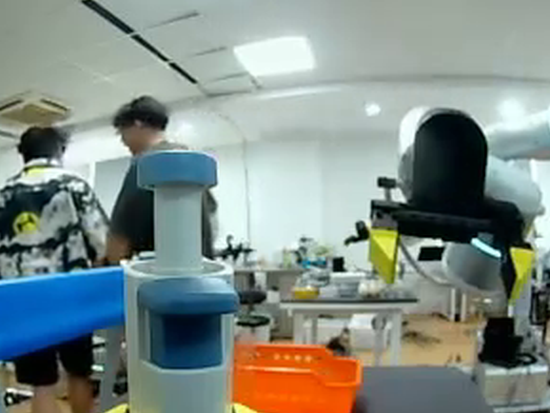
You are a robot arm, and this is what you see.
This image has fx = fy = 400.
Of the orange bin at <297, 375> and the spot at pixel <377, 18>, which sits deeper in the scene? the spot at pixel <377, 18>
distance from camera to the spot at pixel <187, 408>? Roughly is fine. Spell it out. eight centimetres
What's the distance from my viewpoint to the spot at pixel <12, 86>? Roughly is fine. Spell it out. three hundred seven centimetres
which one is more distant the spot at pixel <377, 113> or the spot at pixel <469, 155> the spot at pixel <377, 113>
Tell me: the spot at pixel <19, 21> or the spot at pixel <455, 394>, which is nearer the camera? the spot at pixel <455, 394>
